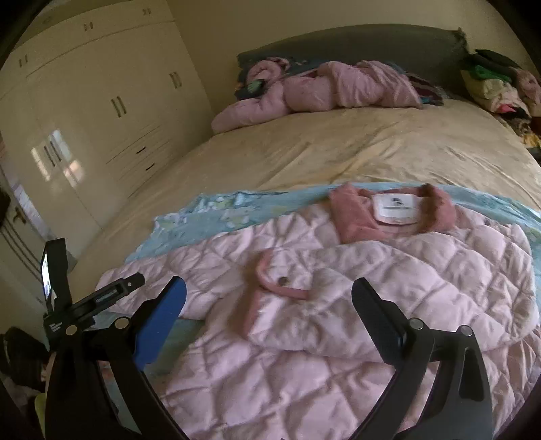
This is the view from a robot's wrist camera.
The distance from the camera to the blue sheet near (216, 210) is 545 millimeters.
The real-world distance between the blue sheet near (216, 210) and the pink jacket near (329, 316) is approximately 420 millimeters.
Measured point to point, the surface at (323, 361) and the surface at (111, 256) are 744 millimeters apart.
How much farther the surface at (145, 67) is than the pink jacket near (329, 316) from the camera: 1249 millimeters.
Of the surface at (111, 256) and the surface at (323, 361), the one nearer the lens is the surface at (323, 361).
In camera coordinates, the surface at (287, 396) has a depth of 164 millimeters.
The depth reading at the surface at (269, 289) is 256 millimeters.
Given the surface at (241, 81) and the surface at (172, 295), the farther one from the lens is the surface at (241, 81).
